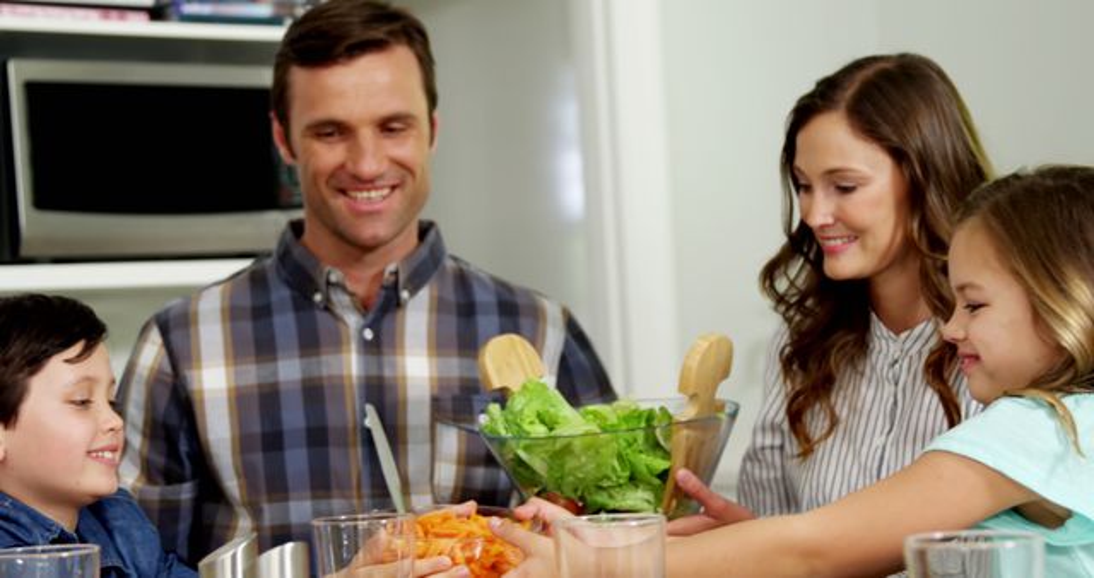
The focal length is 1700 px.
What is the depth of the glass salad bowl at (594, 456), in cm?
164.8
